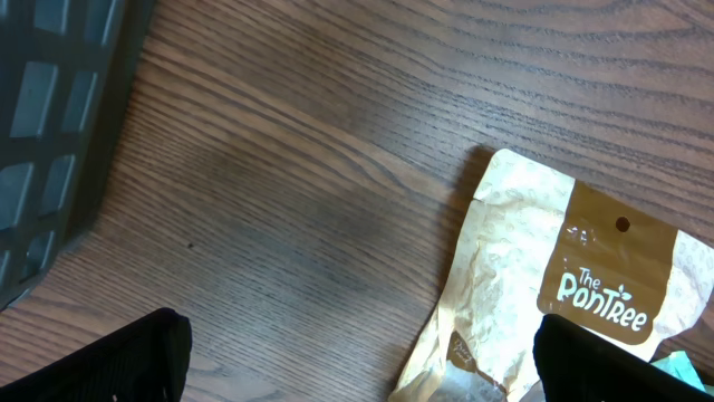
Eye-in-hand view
(1) How far is the tan Pantree snack bag seen at (566, 255) from where the fingertips are? Report lengths in inches. Format: JSON
Solution: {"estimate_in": 5.0}
